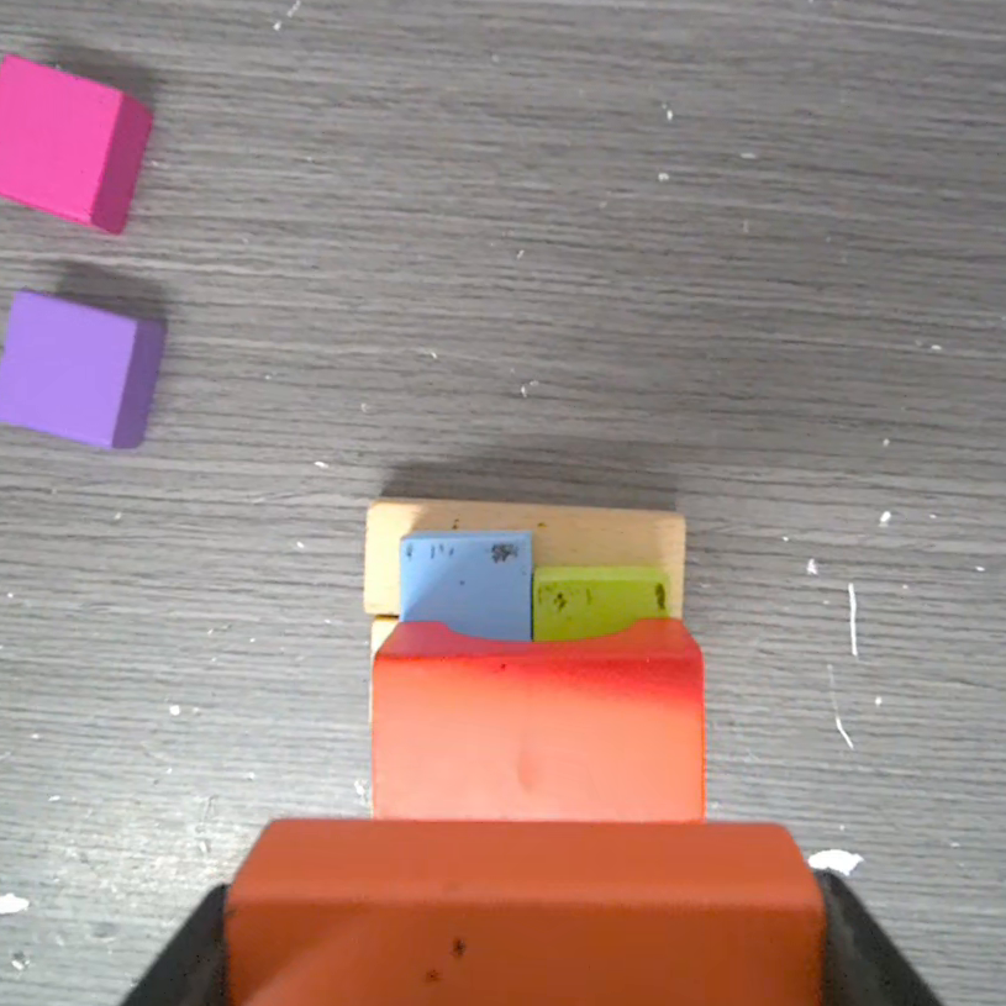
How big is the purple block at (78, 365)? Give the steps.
Physical span ~ 2.9 cm
Endpoints: (62, 436), (92, 308)
Apparent span = sqrt((92 - 62)**2 + (436 - 308)**2) = 131 px
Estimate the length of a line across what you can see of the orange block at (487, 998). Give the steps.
Physical span ~ 5.7 cm
Endpoints: (230, 996), (820, 1001)
Apparent span = sqrt((820 - 230)**2 + (1001 - 996)**2) = 590 px
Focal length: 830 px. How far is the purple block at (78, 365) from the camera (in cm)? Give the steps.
Depth = focal length * physical span / apparent span = 830 * 2.9 / 131 = 18.4 cm
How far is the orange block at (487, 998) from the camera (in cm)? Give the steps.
Depth = focal length * physical span / apparent span = 830 * 5.7 / 590 = 8.0 cm
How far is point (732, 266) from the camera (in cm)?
20.6
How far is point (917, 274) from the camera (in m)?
0.206
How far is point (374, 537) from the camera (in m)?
0.194
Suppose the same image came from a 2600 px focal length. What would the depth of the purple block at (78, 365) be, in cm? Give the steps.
Depth = focal length * physical span / apparent span = 2600 * 2.9 / 131 = 57.6 cm
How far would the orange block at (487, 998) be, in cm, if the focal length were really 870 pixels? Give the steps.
Depth = focal length * physical span / apparent span = 870 * 5.7 / 590 = 8.4 cm
